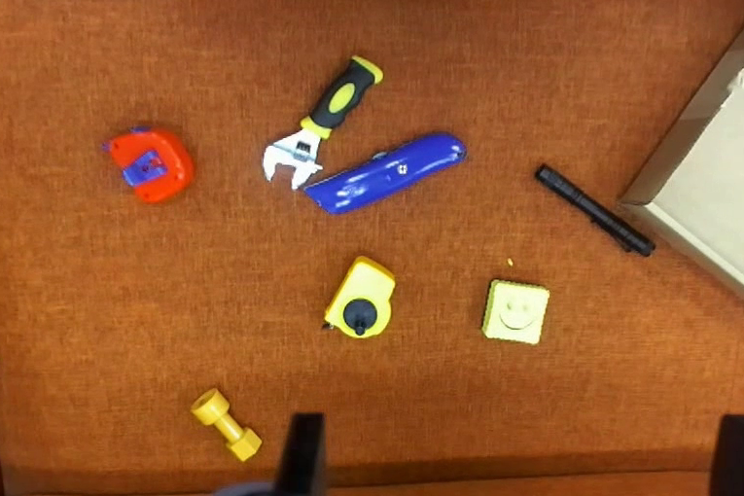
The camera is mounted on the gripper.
From the image, the width of the plain yellow square block is estimated at 55 mm.
The estimated distance from the black pen-like stick at (593, 210) to the wrench at (323, 123) is 246 mm.
